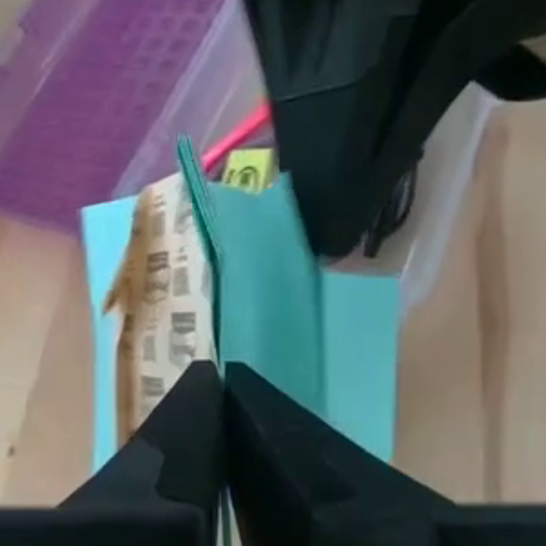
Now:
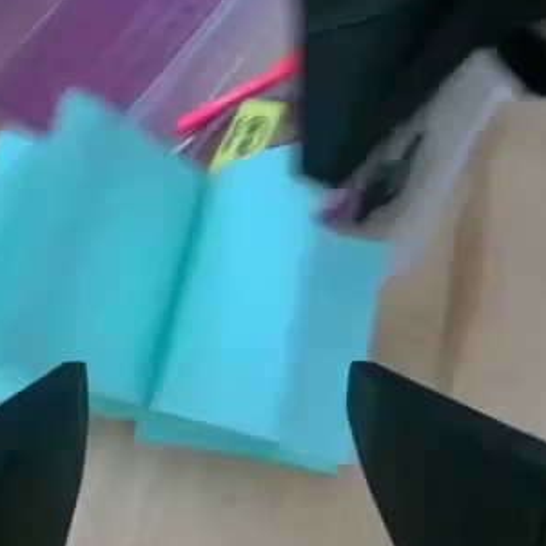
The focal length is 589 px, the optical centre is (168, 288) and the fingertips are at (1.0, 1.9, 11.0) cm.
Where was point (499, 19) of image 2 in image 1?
[477, 56]
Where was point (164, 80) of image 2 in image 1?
[146, 151]
